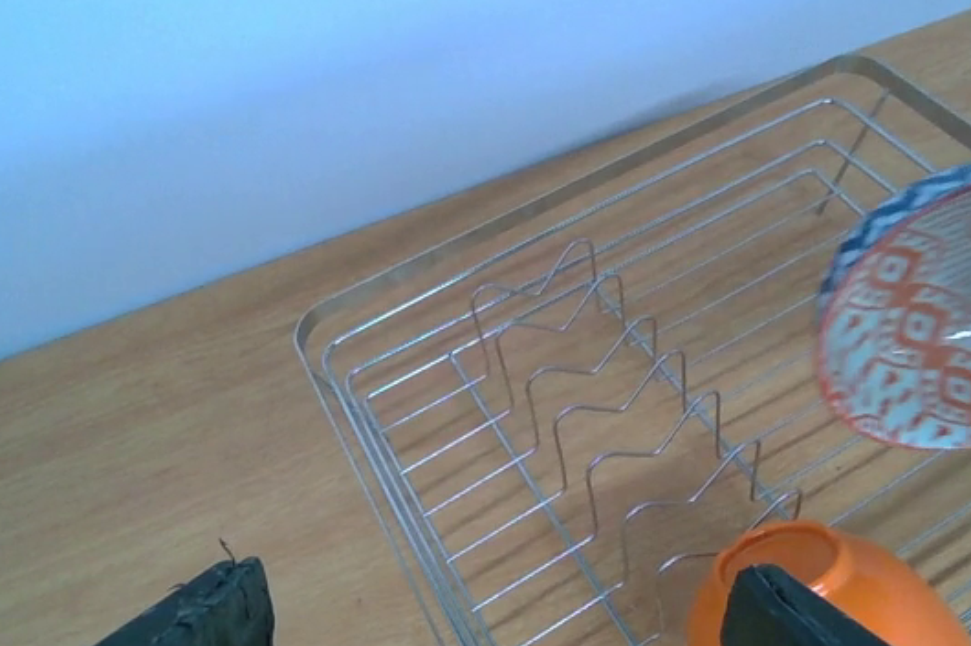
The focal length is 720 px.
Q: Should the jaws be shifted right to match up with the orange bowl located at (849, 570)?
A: yes
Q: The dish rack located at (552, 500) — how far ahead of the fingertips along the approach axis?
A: 11 inches or so.
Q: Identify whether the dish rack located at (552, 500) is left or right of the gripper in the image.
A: Right!
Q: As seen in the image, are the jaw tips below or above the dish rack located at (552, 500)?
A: The jaw tips appear below the dish rack located at (552, 500) in the image.
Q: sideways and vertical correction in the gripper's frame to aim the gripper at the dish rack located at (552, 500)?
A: In gripper coordinates, pointing the fingers straight at the dish rack located at (552, 500) calls for a shift of 1 inch right and 8 inches down.
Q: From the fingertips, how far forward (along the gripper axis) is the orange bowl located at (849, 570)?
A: 6 inches forward.
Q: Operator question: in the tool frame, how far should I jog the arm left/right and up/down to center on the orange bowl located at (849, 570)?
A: Move the gripper 6 inches right and 5 inches down.
